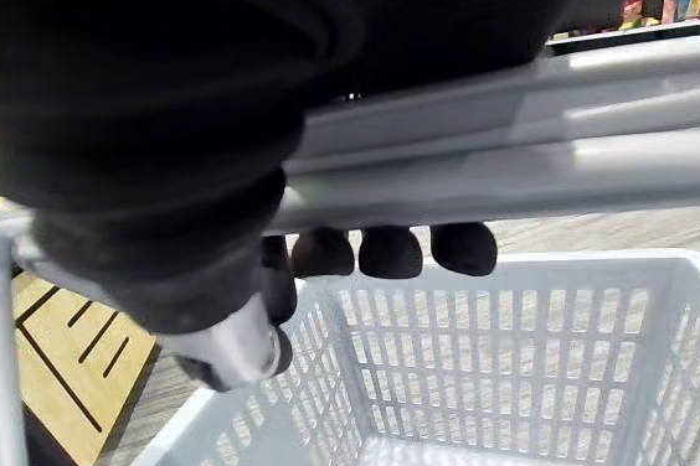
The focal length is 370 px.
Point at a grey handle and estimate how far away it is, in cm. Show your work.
Pixel: (528, 138)
Edge pixels: (490, 76), (501, 218)
Size in the image = sqrt((501 - 490)**2 + (218 - 76)**2) = 142 px
Physical size ~ 2.9 cm
Distance from the camera = focal length * physical size / size in the image = 370 * 2.9 / 142 = 7.6 cm
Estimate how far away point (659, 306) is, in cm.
22.8
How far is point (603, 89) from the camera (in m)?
0.067
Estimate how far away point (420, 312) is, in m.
0.297
